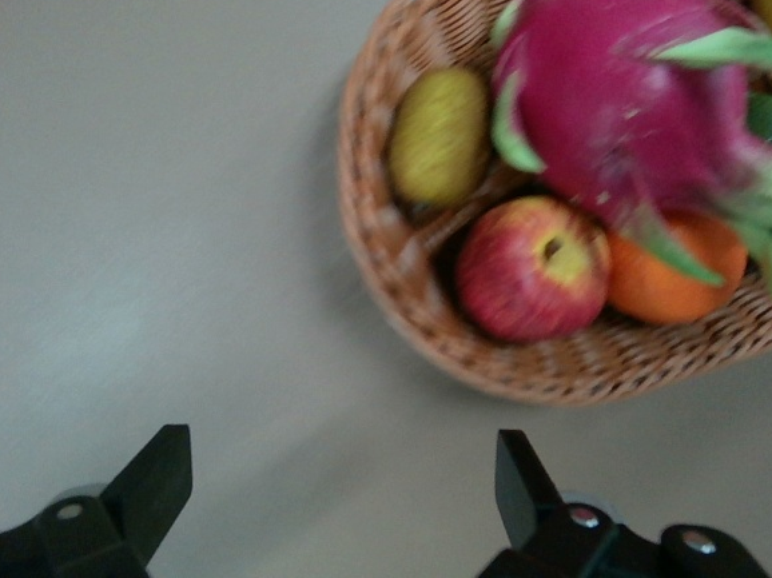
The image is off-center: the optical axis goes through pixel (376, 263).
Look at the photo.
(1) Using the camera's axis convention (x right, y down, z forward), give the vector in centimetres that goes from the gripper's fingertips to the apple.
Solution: (8.2, -6.5, 7.0)
